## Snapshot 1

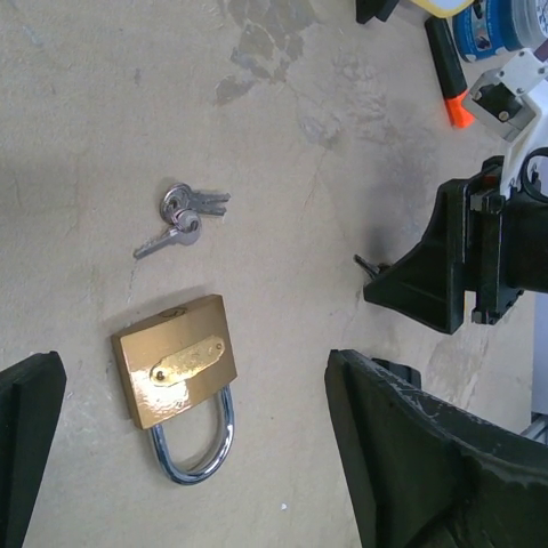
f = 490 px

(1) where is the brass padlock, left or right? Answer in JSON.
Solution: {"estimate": "left"}
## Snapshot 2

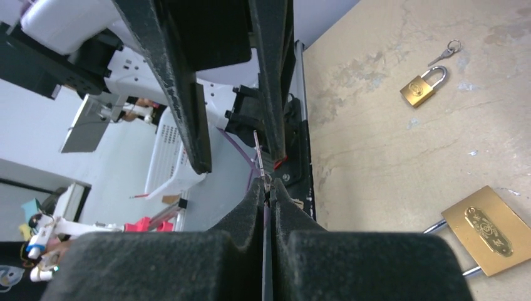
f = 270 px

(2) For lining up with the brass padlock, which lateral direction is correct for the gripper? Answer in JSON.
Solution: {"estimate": "right"}
